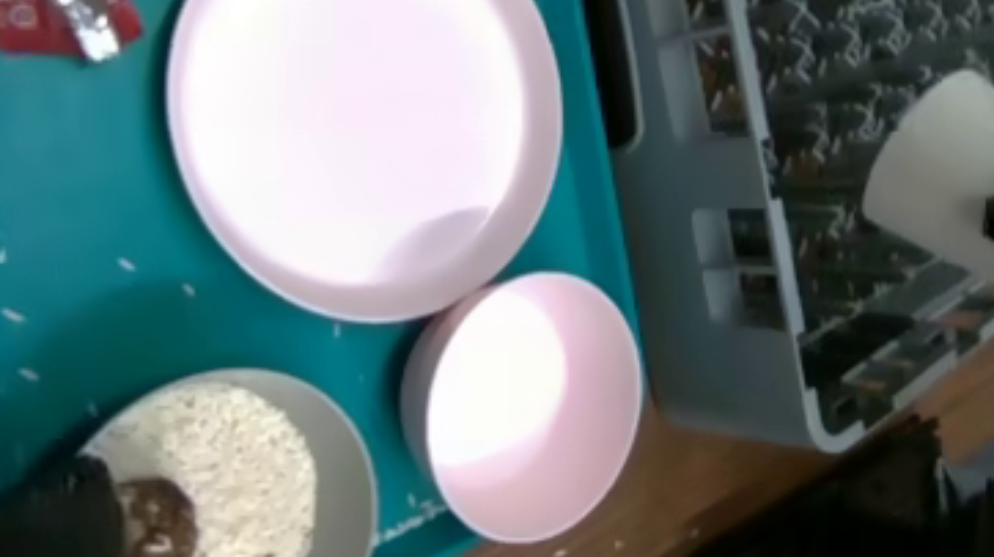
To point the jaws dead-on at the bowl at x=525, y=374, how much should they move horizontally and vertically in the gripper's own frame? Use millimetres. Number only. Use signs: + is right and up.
-11, -206

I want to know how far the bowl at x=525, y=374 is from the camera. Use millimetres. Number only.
443

